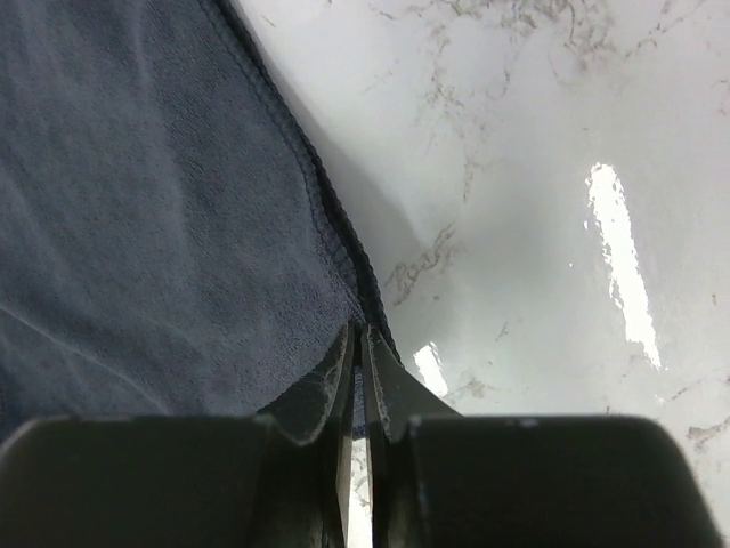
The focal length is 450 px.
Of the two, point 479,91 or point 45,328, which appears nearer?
point 479,91

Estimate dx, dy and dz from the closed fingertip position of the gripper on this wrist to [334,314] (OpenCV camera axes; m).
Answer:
(-0.010, -0.005, 0.034)

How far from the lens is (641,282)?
147mm

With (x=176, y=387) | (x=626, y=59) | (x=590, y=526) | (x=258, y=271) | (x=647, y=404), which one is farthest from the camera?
(x=176, y=387)

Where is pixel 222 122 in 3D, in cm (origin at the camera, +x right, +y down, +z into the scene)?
(-5.7, -6.2, 18.0)

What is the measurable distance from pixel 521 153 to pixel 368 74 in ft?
0.198

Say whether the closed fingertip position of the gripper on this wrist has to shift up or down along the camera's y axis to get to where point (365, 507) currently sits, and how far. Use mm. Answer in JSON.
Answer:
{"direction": "down", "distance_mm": 97}

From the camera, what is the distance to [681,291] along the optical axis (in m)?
0.144

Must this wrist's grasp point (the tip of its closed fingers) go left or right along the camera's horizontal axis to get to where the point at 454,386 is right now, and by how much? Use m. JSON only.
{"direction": "right", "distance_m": 0.040}

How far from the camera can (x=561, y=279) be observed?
6.16 inches

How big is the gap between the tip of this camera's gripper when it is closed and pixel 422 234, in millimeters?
48

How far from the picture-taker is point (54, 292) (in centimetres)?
24.5

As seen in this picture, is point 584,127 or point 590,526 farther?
point 584,127

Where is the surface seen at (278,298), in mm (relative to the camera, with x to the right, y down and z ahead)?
(-37, 10, 196)

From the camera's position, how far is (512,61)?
0.463 ft

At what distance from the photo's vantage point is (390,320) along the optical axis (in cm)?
18.6

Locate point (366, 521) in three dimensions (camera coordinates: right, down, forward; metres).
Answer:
(0.002, 0.126, 0.228)

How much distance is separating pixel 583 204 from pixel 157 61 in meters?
0.171

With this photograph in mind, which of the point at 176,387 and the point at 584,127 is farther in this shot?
the point at 176,387

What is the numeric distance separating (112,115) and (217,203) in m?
0.063

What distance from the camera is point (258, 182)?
18.4cm

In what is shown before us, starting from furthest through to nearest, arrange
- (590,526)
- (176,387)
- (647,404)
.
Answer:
(176,387), (647,404), (590,526)

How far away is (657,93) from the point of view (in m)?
0.130

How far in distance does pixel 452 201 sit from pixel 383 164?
0.029m

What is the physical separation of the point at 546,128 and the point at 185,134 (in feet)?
0.461

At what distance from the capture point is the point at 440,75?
5.91 inches
